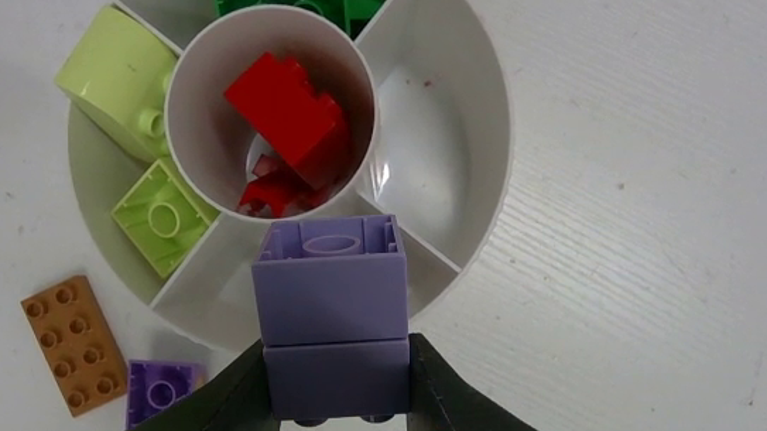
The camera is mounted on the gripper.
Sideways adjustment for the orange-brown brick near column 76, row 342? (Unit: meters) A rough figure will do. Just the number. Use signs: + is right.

-0.14

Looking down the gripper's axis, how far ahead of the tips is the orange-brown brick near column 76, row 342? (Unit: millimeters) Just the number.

69

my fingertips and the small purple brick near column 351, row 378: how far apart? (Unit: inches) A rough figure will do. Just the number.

1

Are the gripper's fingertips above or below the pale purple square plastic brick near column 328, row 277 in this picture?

below

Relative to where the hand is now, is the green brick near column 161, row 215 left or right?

left

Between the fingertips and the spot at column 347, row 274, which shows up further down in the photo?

the fingertips

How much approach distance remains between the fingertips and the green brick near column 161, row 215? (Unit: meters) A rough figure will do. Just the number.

0.06

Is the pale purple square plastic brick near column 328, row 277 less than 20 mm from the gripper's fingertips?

no

